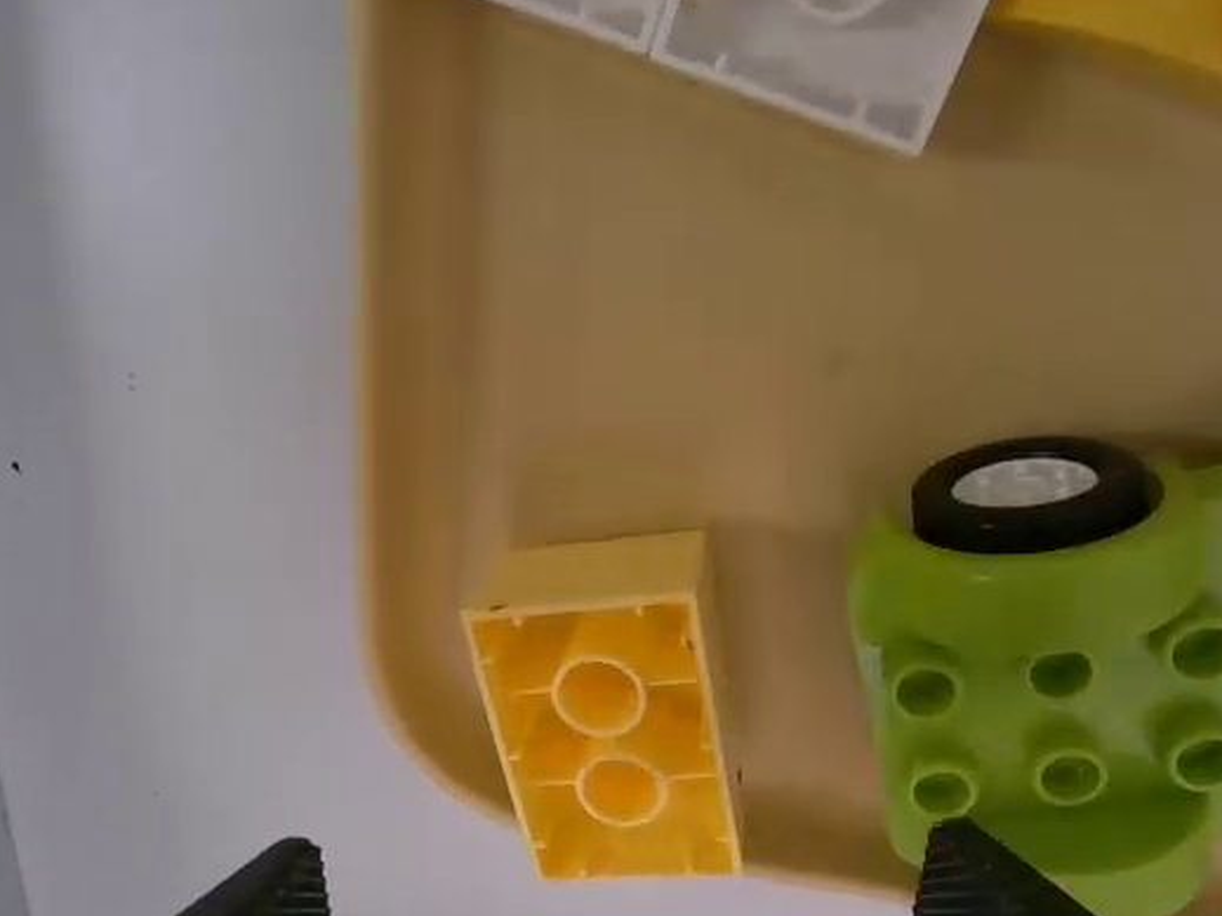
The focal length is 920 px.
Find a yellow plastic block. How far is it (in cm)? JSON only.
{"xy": [592, 636], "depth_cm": 12.7}
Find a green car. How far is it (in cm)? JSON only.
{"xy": [1098, 625], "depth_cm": 10.9}
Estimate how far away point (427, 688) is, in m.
0.155
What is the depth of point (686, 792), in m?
0.139
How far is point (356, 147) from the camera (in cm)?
11.9
